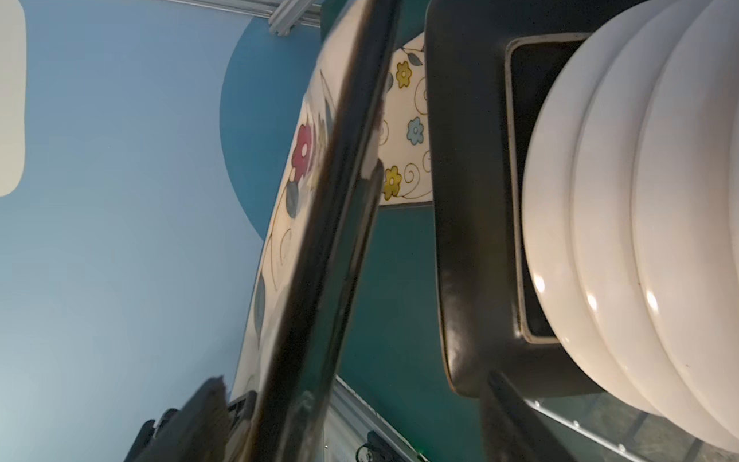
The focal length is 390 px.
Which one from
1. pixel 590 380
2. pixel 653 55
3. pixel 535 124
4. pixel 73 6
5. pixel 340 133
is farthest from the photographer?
pixel 73 6

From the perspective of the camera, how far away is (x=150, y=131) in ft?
2.195

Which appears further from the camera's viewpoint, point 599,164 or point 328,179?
point 599,164

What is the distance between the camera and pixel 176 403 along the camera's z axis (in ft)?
2.452

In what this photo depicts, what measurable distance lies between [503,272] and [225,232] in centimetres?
66.8

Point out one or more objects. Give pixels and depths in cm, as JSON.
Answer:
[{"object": "black-backed square plate", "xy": [470, 217], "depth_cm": 19.4}]

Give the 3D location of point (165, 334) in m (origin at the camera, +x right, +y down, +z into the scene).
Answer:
(-0.381, 0.174, 0.723)

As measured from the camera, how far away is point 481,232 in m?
0.194

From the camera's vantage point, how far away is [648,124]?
14.5 centimetres

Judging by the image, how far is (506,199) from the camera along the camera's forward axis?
0.190 metres

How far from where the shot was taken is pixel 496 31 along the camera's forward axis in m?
0.184

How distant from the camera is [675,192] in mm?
140

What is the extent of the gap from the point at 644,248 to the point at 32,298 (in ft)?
2.618

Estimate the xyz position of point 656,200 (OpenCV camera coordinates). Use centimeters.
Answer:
(10.2, -1.1, 14.4)

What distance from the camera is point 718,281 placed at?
13.7 centimetres

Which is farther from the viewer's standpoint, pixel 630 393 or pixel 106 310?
pixel 106 310

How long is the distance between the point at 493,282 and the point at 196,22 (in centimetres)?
75.2

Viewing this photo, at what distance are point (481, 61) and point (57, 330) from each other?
76.2 cm
